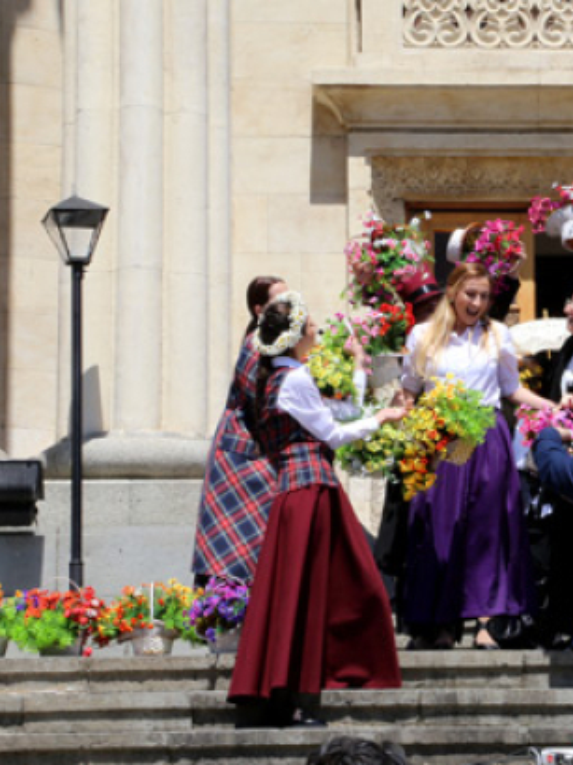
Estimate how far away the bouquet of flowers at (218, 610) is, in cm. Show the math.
Endpoints: (214, 576), (214, 643)
Actual size ≈ 30.3 cm
Apparent size = 643 - 576 = 67 px
Focal length ≈ 2440 px
Depth = focal length · actual size / apparent size = 2440 · 30.3 / 67 = 1103.5 cm
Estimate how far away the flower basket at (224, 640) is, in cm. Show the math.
Endpoints: (207, 643), (239, 642)
Actual size ≈ 14.4 cm
Apparent size = √((239 - 207)² + (643 - 642)²) = 32 px
Depth = focal length · actual size / apparent size = 2440 · 14.4 / 32 = 1098.0 cm
